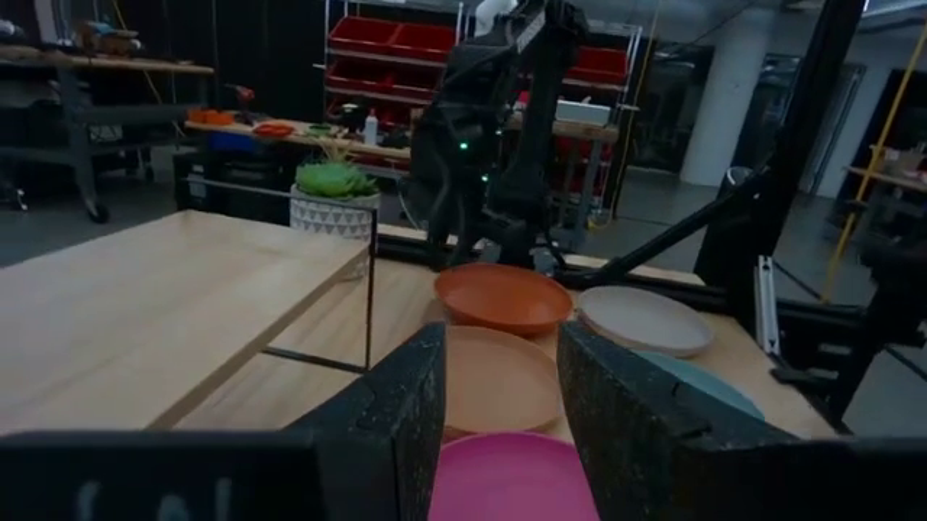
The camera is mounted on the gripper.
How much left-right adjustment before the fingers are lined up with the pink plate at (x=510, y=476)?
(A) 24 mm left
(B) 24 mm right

(B) 24 mm right

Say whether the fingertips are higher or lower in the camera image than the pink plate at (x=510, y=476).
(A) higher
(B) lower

(A) higher

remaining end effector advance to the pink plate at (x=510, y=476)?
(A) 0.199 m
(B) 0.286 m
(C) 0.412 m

(A) 0.199 m

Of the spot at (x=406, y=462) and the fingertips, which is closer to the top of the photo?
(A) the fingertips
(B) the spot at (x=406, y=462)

(A) the fingertips

